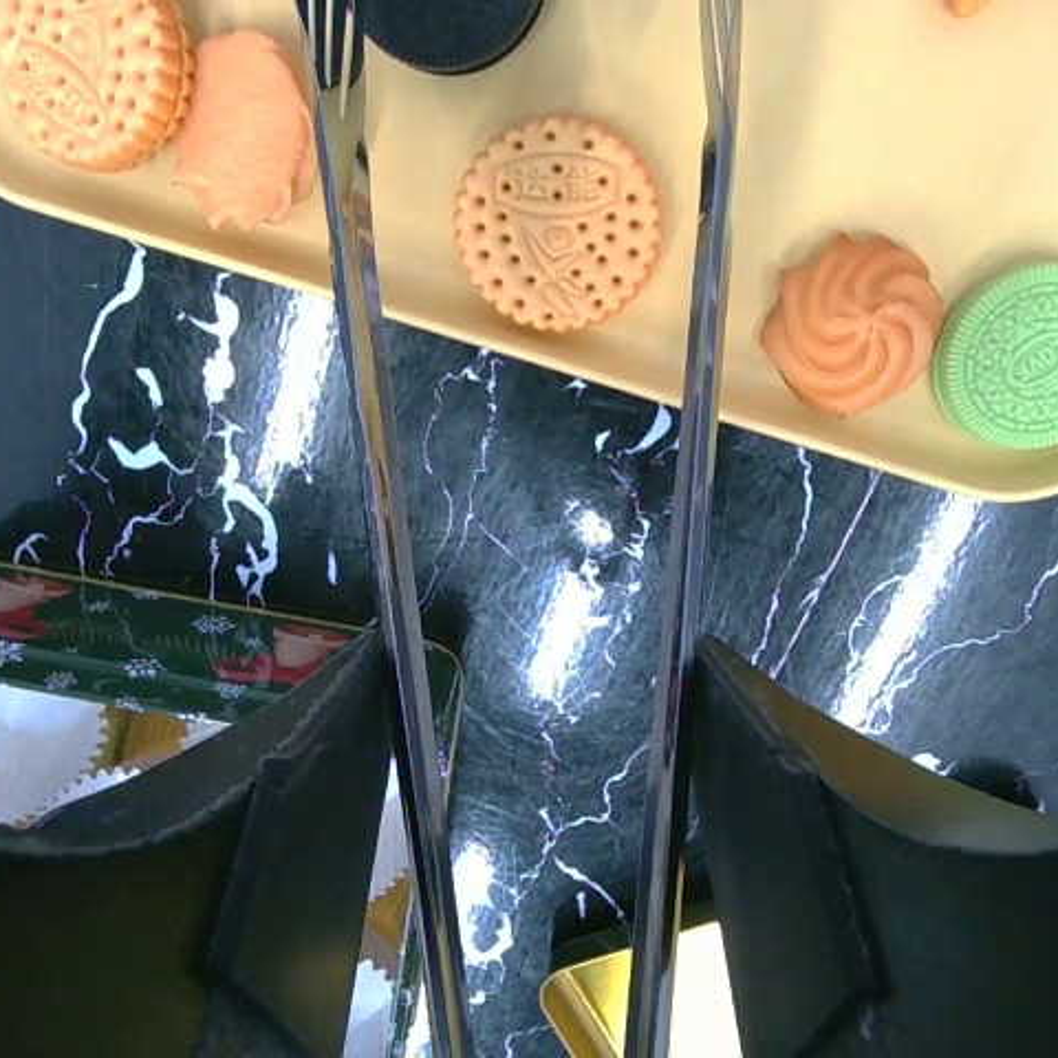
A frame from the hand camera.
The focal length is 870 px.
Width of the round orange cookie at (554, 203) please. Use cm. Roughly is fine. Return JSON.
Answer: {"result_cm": 5}
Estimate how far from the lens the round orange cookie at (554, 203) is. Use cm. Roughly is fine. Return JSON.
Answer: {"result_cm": 20}
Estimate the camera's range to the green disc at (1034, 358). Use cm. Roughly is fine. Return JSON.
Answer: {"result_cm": 20}
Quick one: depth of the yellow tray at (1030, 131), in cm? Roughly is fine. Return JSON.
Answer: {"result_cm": 19}
